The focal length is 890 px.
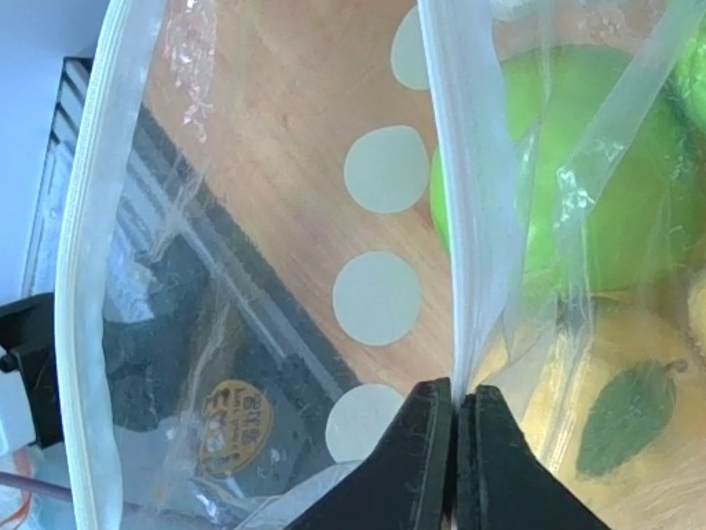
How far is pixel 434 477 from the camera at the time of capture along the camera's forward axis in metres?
0.101

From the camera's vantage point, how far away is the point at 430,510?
0.092 m

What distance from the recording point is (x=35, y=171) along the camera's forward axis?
0.823 metres

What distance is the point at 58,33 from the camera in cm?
74.9

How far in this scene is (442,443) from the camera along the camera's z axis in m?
0.113

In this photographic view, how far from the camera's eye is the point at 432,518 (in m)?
0.089
